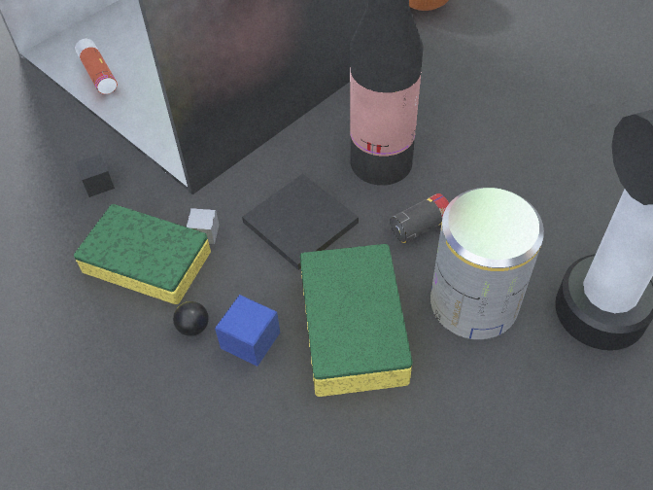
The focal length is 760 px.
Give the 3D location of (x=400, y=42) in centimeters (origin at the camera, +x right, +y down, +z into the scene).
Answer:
(5.8, -15.8, 59.0)

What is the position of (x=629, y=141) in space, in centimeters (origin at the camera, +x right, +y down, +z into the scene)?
(18.9, -6.5, 46.4)

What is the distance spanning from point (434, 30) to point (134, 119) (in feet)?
1.12

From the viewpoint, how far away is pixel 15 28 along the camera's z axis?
31.78 inches

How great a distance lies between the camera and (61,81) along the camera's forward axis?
80.0 cm

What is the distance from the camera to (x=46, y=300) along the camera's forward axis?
645mm

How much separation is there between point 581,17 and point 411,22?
0.36 m

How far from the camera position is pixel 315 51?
0.72 metres

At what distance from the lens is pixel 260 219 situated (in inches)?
26.78

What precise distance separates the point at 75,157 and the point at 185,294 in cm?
20.0

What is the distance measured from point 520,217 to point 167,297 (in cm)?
29.3

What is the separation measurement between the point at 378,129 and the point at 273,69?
0.385 ft

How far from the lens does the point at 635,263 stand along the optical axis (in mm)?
530

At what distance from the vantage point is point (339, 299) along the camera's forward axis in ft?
1.95

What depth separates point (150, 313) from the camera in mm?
635

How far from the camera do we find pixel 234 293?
2.115 feet

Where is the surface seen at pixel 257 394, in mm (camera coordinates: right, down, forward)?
(-53, 115, 588)
